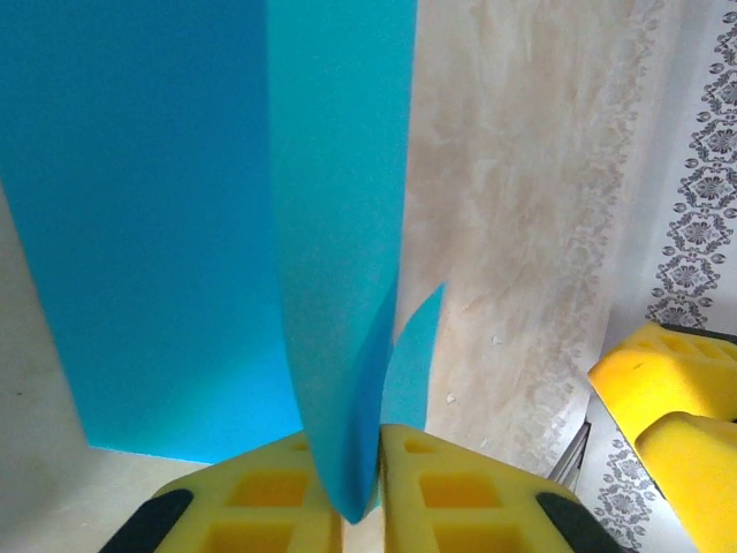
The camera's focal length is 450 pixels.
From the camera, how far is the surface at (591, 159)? Approximately 13.2 in.
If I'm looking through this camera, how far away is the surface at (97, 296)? That's 2.9 in.
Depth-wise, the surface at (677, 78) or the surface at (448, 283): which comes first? That would be the surface at (448, 283).
